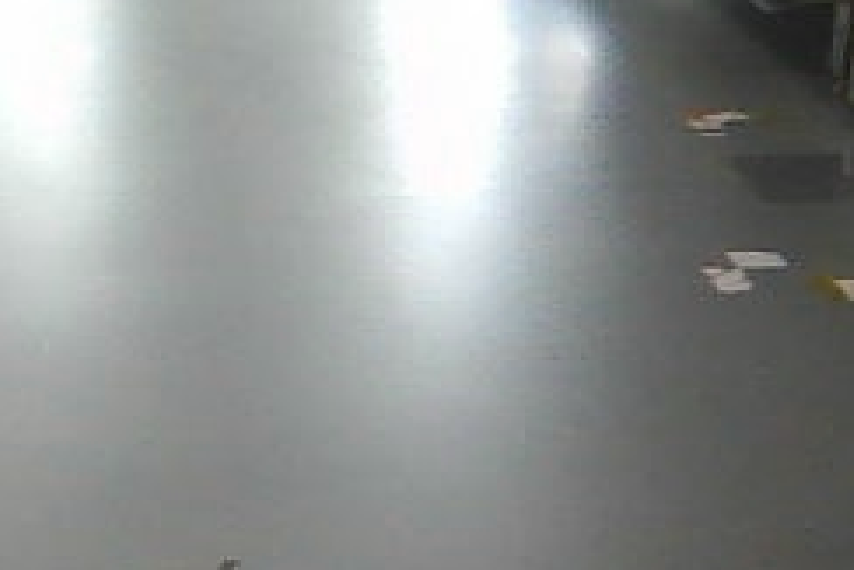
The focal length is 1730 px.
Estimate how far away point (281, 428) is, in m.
1.879
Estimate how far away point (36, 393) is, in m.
1.944
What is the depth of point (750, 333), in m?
2.014
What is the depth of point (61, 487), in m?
1.826
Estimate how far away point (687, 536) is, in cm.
169.4
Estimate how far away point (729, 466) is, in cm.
180.4
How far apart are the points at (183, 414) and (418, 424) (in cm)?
26.4
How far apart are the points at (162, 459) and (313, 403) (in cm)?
19.7
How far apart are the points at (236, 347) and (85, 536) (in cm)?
43.3
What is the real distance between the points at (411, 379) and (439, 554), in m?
0.369
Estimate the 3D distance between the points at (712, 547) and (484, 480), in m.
0.229
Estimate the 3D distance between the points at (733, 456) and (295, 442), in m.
0.460
